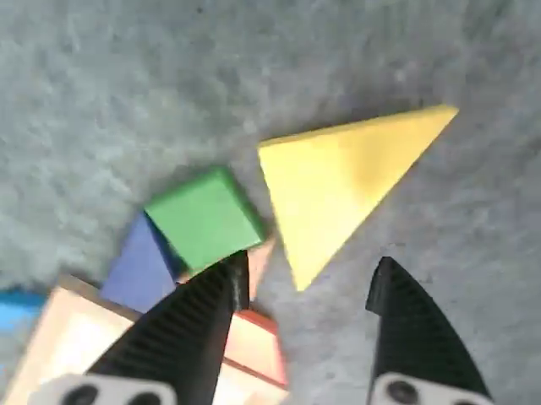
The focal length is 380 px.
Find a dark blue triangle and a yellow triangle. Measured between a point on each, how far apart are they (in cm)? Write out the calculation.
Dark blue triangle: at (141, 278), depth: about 16.5 cm
Yellow triangle: at (327, 176), depth: about 13.4 cm
Difference in the image plane: about 8.7 cm
Depth difference = 16.5 - 13.4 = 3.1 cm
Straight-line distance = sqrt(difference in the image plane^2 + depth difference^2) = sqrt(8.7^2 + 3.1^2) = 9.2 cm
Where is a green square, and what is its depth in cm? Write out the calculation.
Position in the image: (207, 219)
Edges: (169, 241), (247, 199)
Size in the image = sqrt((247 - 169)^2 + (241 - 199)^2) = 89 px
True size: about 3.5 cm
Depth = focal length * true size / size in the image = 380 * 3.5 / 89 = 14.9 cm
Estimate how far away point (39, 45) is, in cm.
13.4
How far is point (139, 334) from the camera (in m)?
0.087
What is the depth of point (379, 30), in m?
0.128
